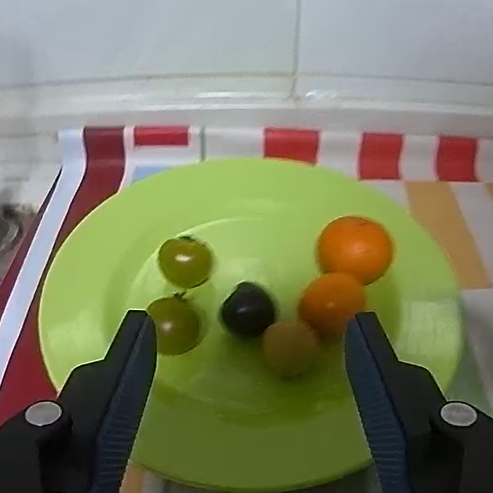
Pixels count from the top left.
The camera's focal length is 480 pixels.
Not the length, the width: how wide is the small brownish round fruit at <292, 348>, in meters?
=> 0.026 m
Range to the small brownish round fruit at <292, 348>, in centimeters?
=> 20.7 cm
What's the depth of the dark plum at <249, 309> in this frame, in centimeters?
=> 22.3 cm
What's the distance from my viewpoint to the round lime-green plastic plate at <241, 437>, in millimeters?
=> 184 mm
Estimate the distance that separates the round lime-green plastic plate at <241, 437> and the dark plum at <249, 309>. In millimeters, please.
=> 62 mm
